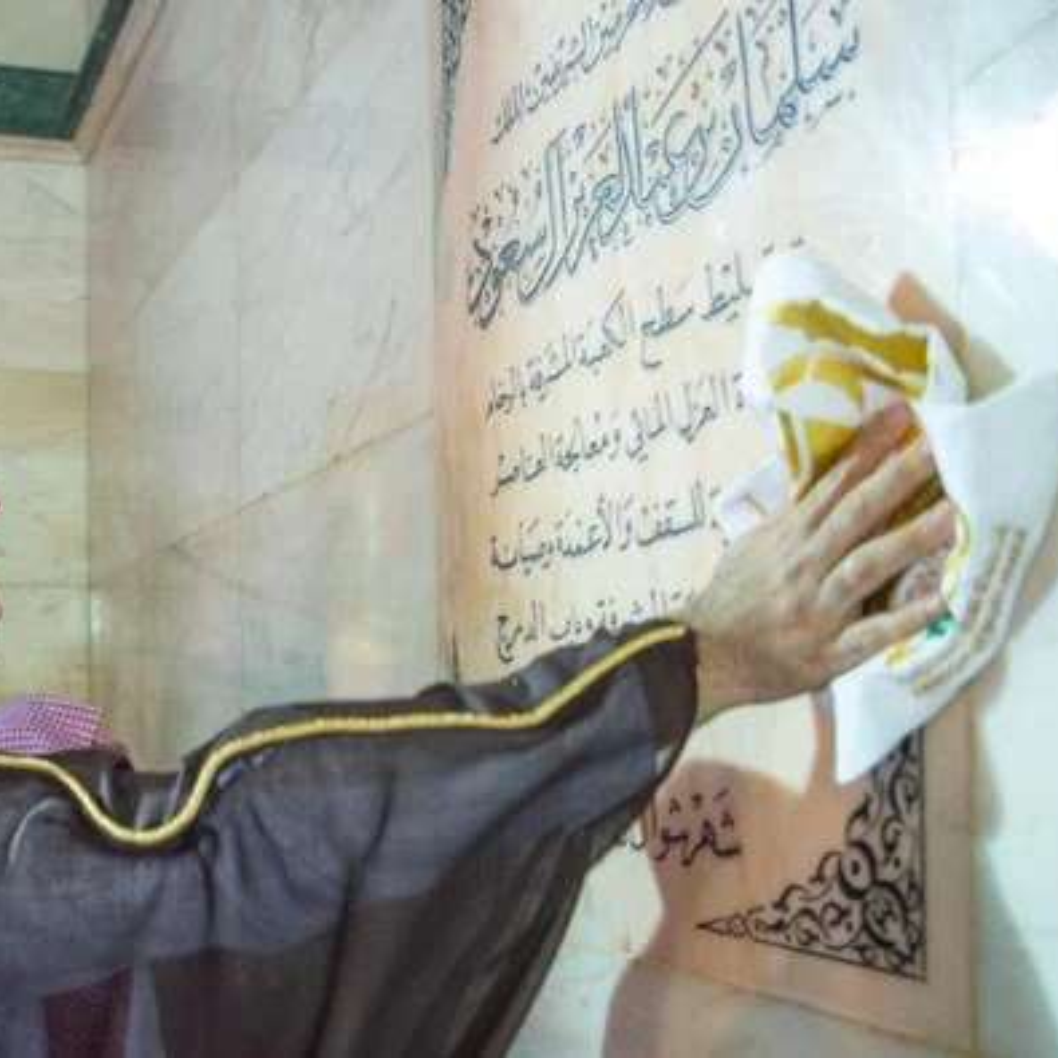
How far into the scene is the spot at x=550, y=818, counting from the camera (feet)? Round it.
About 6 feet
Which is farther away in this picture, the white cloth or the spot at x=794, y=906?
The spot at x=794, y=906
How far is the spot at x=890, y=215 from me, looking through this camera (feet)? Round it.
About 6 feet
The spot at x=360, y=770: more than 4 feet from the lens or not?
Yes
What's the length of the vector from the spot at x=890, y=215 to the spot at x=360, y=770 (feet)? Round it.
About 2 feet
